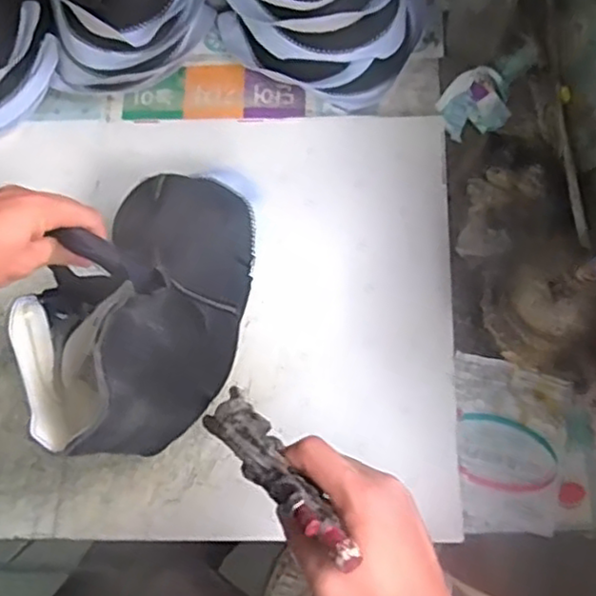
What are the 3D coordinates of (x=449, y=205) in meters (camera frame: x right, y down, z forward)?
(0.171, -0.104, 0.756)

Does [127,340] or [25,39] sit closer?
[127,340]

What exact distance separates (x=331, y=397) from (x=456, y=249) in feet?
0.691

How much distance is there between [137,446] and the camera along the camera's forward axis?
62.2 cm

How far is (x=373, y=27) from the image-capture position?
748 mm

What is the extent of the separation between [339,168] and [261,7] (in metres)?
0.190

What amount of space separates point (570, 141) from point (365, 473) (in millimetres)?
507

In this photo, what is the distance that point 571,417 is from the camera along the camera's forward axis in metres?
0.704

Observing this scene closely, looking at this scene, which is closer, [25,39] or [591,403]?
[591,403]

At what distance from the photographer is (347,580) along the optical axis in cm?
40.3

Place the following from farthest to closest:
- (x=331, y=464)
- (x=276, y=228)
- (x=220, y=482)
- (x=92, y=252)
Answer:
(x=276, y=228) > (x=220, y=482) > (x=92, y=252) > (x=331, y=464)

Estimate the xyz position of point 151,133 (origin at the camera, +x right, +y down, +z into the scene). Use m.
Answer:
(-0.174, -0.196, 0.812)

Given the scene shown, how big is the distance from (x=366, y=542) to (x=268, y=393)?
31.9 centimetres

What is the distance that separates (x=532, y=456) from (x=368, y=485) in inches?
13.00

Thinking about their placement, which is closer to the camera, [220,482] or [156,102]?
[220,482]

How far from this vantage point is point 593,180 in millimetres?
727

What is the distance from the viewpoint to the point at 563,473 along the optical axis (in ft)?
2.227

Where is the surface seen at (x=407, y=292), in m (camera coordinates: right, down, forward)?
(0.118, -0.006, 0.731)

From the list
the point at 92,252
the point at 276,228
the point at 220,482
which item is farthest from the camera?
the point at 276,228

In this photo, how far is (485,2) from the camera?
2.320ft

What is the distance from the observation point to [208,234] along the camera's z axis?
641mm

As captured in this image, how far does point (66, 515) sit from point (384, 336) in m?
0.368

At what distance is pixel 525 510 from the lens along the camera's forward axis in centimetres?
68.2
